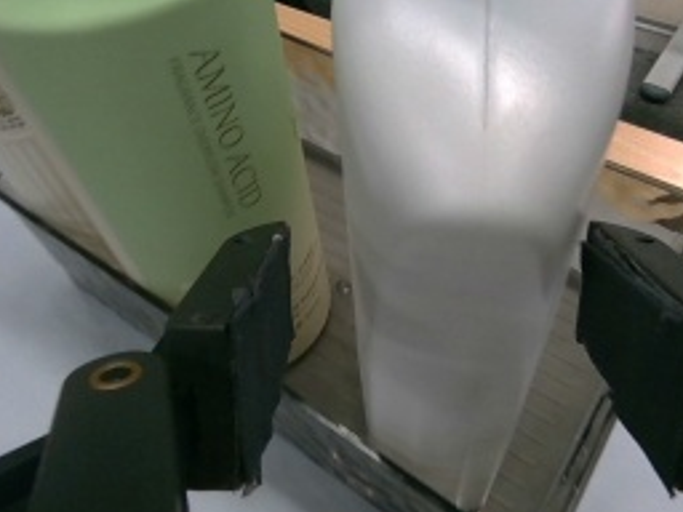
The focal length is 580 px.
Q: Now determine: pixel (156, 196) or the green bottle at (156, 84), which is farther from the camera?
A: pixel (156, 196)
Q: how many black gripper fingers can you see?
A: two
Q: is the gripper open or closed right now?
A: it's open, with a wide gap between the fingers.
Q: which one closer to camera, pixel (97, 182) or pixel (76, 225)?
A: pixel (97, 182)
Q: Which is the closer of the two, pixel (649, 270) or pixel (681, 212)?
A: pixel (649, 270)
Q: Can you tell how far pixel (65, 153) is from the camera, in mm?
A: 161
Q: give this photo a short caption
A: gripper reaching around a translucent bottle
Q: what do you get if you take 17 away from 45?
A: 45 minus 17 is 28.
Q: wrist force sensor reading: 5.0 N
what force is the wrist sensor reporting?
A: the wrist sensor is reporting 5.0 N.
